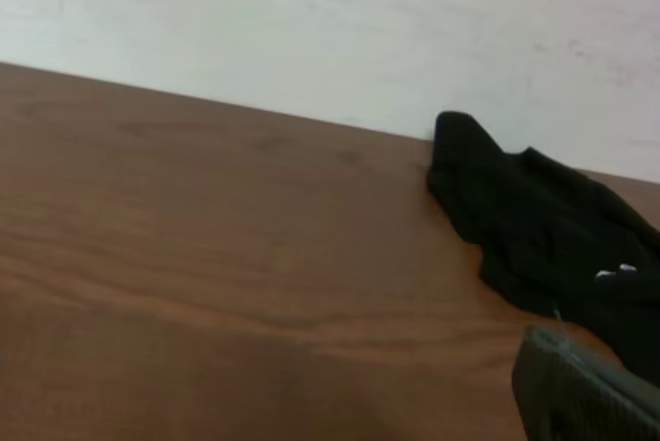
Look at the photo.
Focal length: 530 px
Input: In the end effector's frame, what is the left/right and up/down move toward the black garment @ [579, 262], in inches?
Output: Right by 9.7 inches, down by 6.3 inches.
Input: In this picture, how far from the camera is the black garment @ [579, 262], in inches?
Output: Approximately 15.8 inches.
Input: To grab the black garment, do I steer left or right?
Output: Right.
